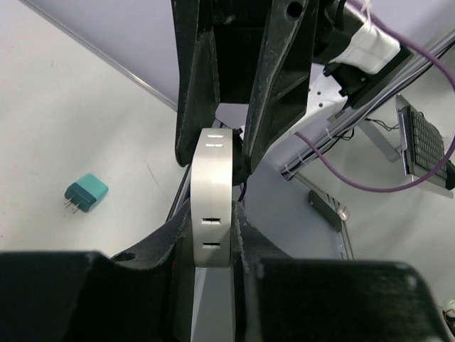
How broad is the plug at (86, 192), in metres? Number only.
0.050
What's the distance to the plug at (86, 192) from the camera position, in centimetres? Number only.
39.8
